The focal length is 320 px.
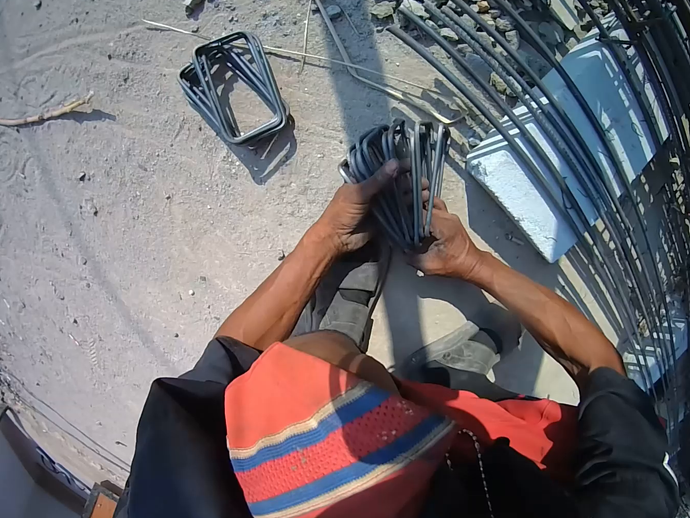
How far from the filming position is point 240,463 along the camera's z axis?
111 millimetres

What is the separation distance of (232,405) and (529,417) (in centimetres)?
33.8

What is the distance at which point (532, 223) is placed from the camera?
1.228 ft

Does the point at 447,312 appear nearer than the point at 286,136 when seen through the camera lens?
No

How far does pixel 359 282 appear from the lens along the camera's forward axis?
426 millimetres

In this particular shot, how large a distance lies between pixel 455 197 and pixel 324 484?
16.47 inches

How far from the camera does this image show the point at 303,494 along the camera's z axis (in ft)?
0.30

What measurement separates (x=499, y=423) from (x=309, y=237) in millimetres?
305

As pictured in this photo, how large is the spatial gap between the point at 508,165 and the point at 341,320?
29.9 cm

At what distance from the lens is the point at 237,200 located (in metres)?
0.44

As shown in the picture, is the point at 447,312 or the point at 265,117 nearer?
the point at 265,117

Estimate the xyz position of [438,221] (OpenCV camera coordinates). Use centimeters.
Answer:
(11.2, -4.5, 36.9)

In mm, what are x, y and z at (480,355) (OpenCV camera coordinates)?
(224, 159, 475)

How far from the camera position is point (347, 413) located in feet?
0.35

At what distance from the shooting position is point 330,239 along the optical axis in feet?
1.15

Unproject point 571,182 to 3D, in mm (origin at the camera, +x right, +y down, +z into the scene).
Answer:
(298, -107, 335)

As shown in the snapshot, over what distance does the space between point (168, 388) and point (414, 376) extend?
484 mm

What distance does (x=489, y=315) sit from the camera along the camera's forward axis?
50.2 centimetres

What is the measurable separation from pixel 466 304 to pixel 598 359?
0.895 ft

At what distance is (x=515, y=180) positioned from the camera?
344mm
